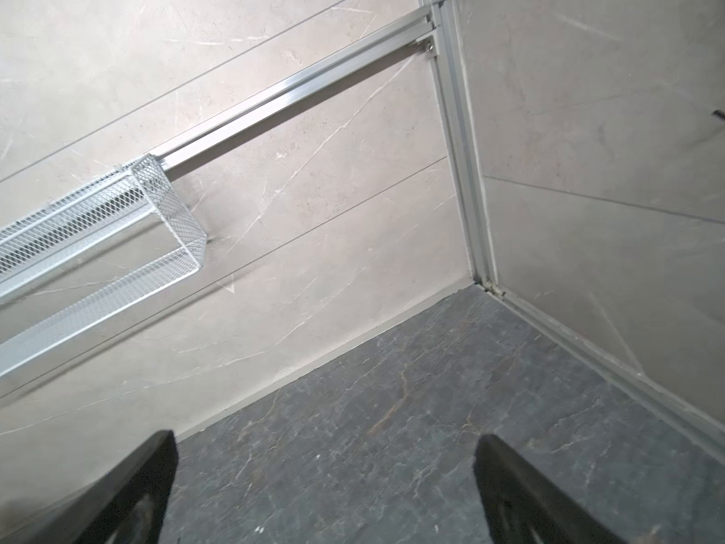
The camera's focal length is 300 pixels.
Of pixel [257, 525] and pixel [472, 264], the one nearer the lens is pixel [257, 525].
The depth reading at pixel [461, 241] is 61.6 cm.
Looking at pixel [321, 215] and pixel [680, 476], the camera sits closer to pixel [680, 476].
